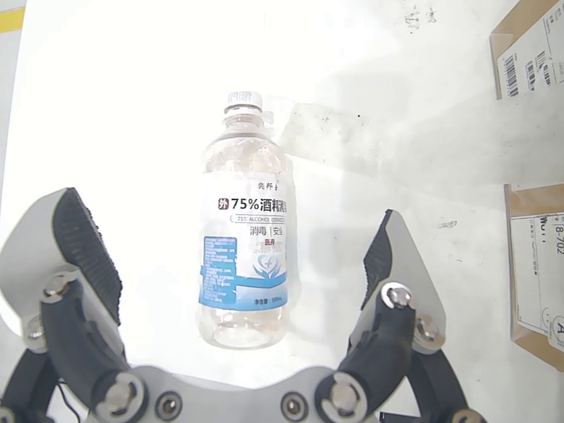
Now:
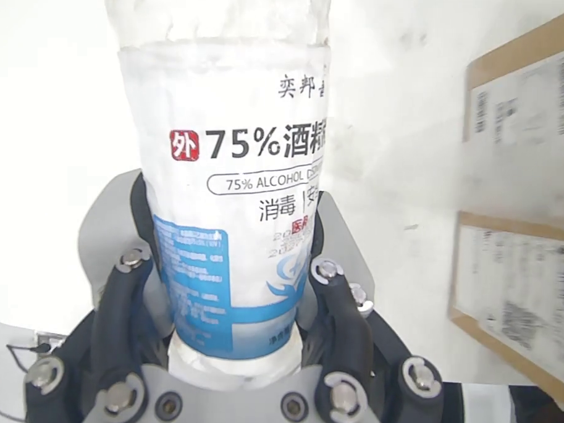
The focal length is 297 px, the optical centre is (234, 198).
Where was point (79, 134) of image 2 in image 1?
[93, 149]
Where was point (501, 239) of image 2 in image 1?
[561, 223]
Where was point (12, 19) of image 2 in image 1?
[43, 56]
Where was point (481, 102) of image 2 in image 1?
[509, 68]
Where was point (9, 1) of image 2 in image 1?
[41, 41]
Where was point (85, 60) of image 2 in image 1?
[100, 82]
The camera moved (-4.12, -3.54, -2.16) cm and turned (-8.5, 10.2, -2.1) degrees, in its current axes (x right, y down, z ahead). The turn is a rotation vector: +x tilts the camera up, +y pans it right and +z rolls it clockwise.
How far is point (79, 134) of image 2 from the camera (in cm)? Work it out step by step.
In image 1: (93, 149)
Lens distortion: small
With the camera's turn undone = (93, 149) rotated by (8.5, -10.2, 2.1) degrees = (17, 87)
Shift in x = 17 - 79 = -62 px
Pixels from centre = 17 - 234 = -217 px
Depth = (focal length · move right - pixels from centre · move ahead) / shift = (297 · (-4.12) - (-217) · (-2.16)) / (-62) = (-1223.64 - 468.72) / (-62) = -1692.36 / (-62) = 27.3 cm
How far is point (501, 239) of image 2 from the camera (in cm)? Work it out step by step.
In image 1: (561, 223)
Lens distortion: too large to triangulate
Depth ≈ 20.8 cm
